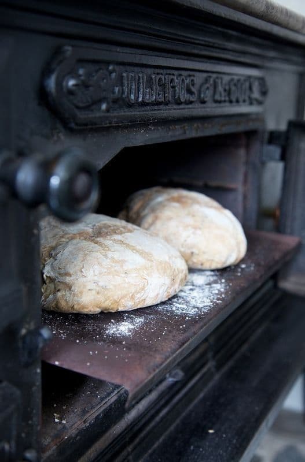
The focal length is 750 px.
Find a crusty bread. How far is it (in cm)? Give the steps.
Pixel: (105, 265)
Edges: (41, 260), (186, 274)
Apparent span = sqrt((186 - 41)**2 + (274 - 260)**2) = 146 px
True span ~ 19.0 cm
Depth = focal length * true span / apparent span = 750 * 19.0 / 146 = 97.6 cm
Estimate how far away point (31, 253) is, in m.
0.769
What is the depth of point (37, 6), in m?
0.734
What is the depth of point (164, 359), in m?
0.863
